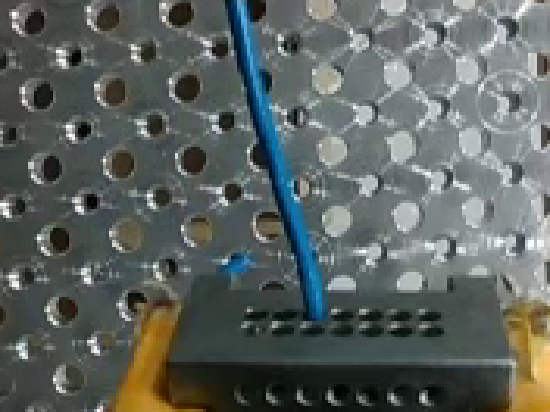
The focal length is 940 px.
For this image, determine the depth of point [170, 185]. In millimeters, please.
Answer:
281mm from the camera.
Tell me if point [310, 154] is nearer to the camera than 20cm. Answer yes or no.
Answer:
No.
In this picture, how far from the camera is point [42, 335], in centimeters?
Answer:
Its depth is about 28.5cm.
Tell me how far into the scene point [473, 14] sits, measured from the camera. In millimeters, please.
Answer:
Looks like 275mm.
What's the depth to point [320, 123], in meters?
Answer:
The camera is 0.278m from point [320, 123].
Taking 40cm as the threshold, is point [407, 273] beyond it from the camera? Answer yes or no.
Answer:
No.
